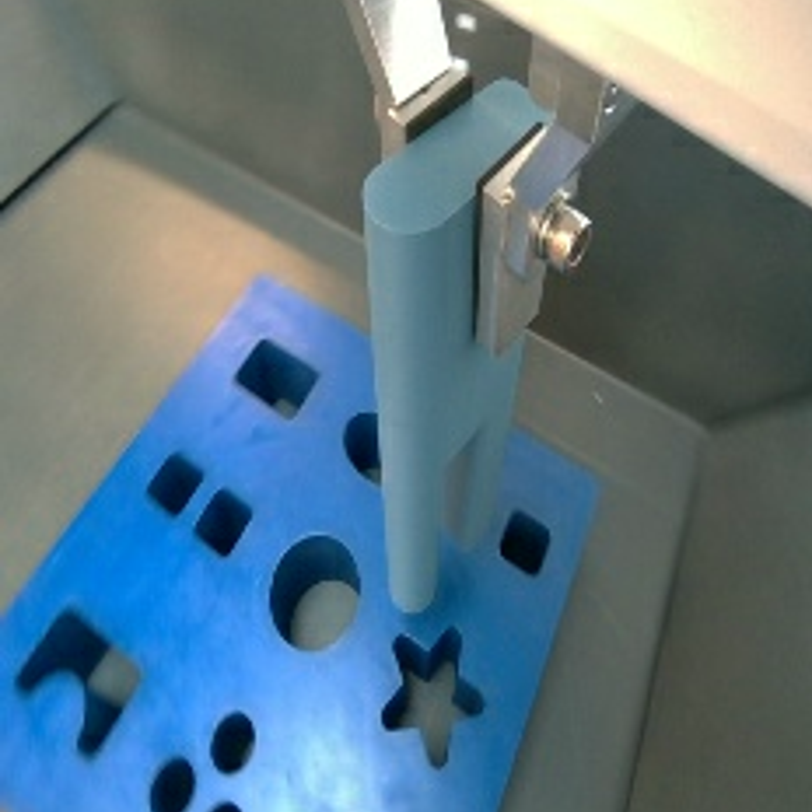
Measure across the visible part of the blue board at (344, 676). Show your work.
True size ≈ 22.9 cm
Edges: (81, 513), (504, 775)
Size in pixels = √((504 - 81)² + (775 - 513)²) = 498 px
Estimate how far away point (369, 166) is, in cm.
39.9
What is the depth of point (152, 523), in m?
0.276
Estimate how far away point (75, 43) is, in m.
0.461
